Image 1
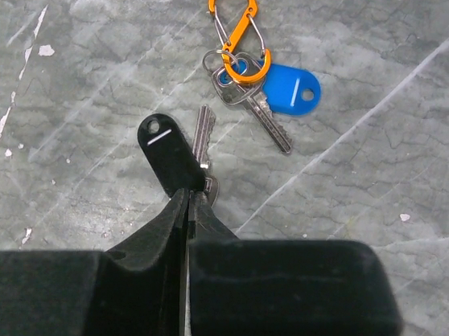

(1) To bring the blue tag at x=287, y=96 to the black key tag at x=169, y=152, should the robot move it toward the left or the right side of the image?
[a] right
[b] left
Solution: [b] left
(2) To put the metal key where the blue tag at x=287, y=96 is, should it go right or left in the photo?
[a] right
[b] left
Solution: [a] right
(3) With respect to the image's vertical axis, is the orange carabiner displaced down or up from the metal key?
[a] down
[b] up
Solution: [b] up
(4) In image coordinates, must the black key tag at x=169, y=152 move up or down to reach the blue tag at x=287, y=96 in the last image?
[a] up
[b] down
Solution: [a] up
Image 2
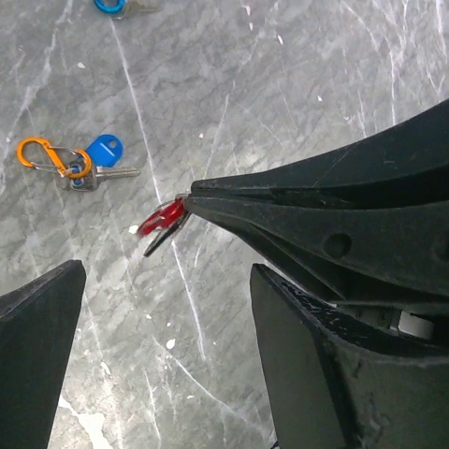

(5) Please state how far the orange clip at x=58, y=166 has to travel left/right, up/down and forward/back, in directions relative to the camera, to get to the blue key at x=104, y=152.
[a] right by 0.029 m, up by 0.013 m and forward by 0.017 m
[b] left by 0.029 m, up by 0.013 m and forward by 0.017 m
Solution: [a] right by 0.029 m, up by 0.013 m and forward by 0.017 m
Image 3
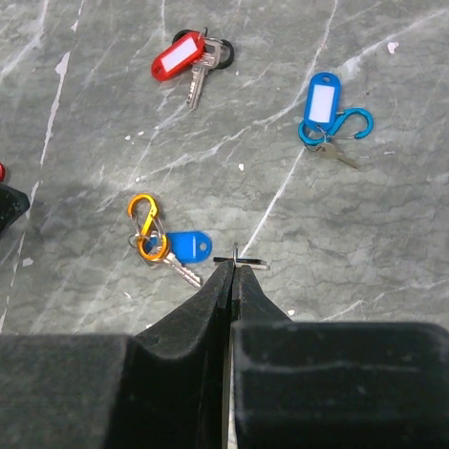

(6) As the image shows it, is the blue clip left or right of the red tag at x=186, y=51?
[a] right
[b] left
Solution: [a] right
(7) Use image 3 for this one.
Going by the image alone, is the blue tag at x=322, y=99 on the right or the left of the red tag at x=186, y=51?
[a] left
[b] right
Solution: [b] right
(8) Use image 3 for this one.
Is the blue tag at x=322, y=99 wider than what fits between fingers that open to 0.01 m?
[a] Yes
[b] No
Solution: [a] Yes
